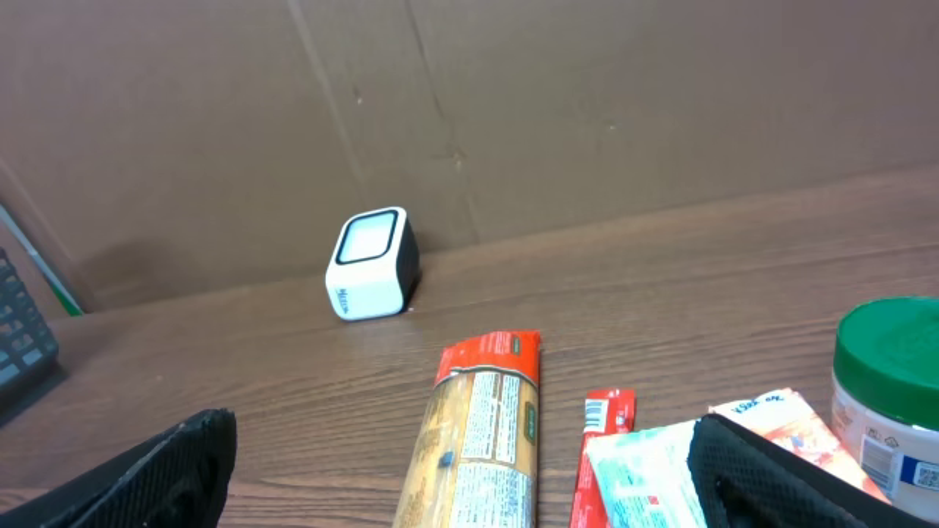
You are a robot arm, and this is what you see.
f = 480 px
How far does the hand have to reach forward to get level with the green-lidded jar at pixel (885, 404)? Around 8.7 cm
Where does the green-lidded jar at pixel (885, 404) sit laterally compared with the fingertips? 17.9 cm to the right
